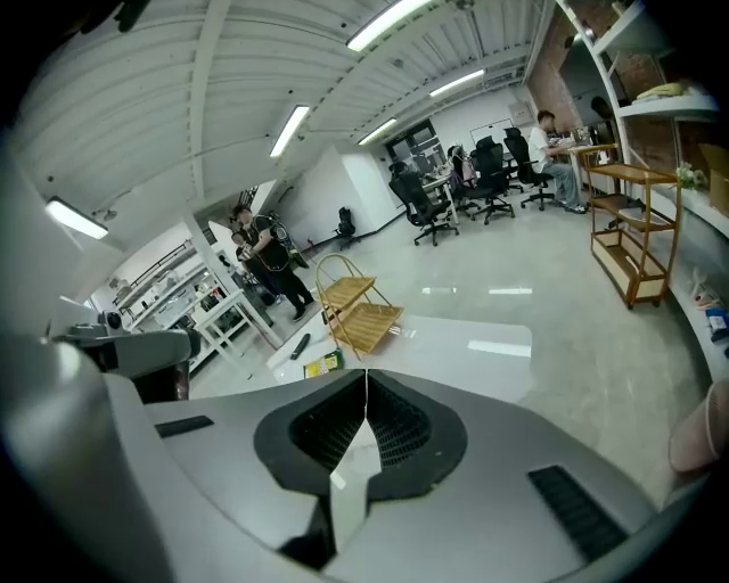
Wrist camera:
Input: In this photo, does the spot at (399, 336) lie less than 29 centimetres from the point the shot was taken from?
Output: nope
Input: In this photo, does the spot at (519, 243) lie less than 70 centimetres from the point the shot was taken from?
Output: nope
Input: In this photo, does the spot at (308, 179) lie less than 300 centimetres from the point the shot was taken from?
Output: nope
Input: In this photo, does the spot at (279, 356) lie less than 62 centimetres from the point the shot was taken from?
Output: nope
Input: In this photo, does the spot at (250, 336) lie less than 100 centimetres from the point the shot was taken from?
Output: nope
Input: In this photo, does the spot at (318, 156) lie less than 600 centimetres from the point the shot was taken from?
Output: yep
